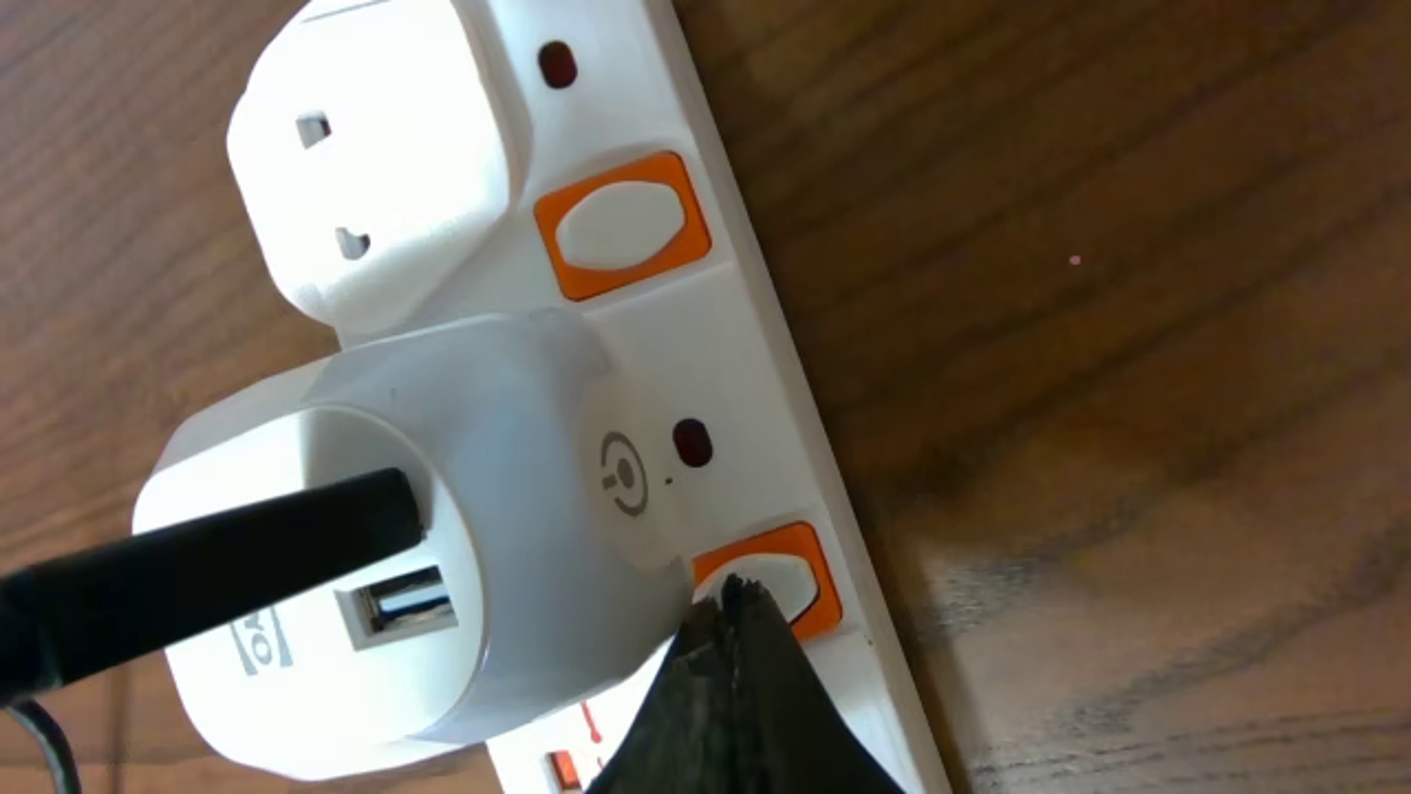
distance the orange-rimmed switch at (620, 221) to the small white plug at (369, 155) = 0.04 m
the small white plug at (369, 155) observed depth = 0.10 m
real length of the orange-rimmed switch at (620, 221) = 0.02 m
